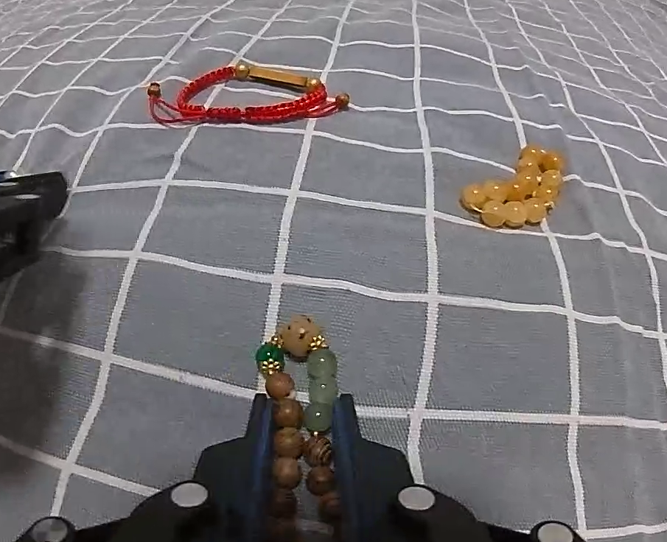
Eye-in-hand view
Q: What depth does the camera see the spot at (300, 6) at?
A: That's 306 mm.
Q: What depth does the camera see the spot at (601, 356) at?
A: That's 134 mm.
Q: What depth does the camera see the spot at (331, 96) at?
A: That's 213 mm.
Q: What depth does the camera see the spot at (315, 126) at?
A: That's 190 mm.
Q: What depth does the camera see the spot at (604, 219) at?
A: That's 170 mm.
